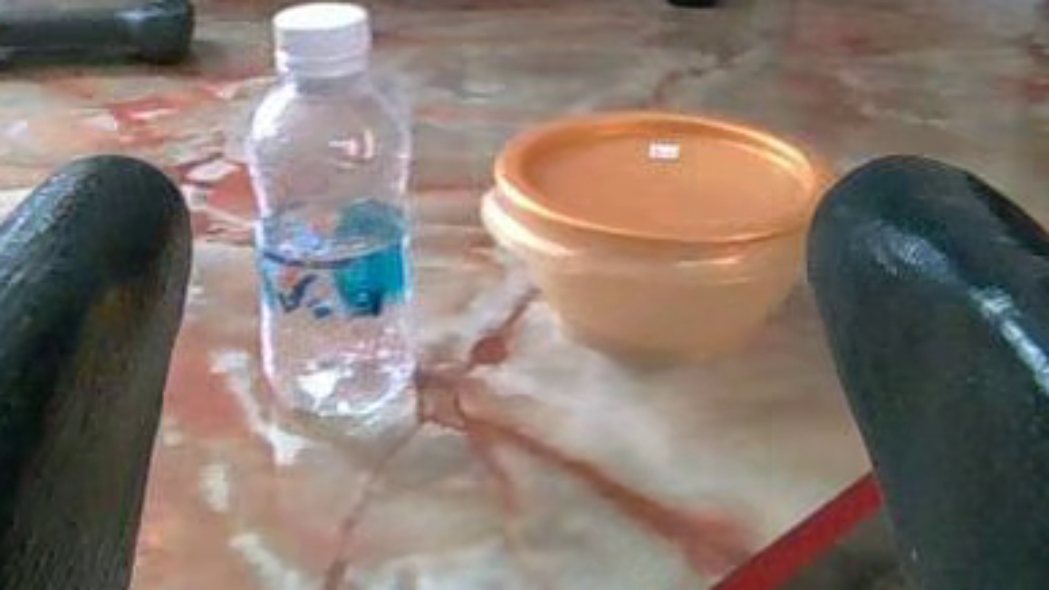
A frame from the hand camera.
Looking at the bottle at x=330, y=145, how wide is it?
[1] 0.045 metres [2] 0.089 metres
1

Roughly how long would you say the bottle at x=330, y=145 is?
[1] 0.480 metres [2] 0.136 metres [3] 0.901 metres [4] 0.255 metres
2

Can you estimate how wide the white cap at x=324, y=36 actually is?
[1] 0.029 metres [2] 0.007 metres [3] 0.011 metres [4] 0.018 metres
1

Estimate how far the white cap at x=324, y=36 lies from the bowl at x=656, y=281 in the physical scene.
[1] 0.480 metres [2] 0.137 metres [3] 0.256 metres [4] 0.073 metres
2

